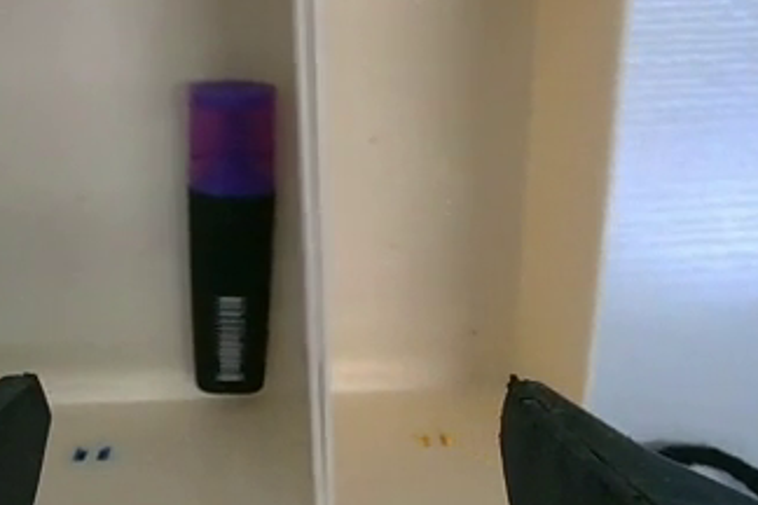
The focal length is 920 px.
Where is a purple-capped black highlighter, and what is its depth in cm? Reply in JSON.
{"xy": [232, 113], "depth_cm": 27.4}
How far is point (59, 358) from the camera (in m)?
0.319
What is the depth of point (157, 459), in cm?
29.4
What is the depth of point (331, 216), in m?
0.302
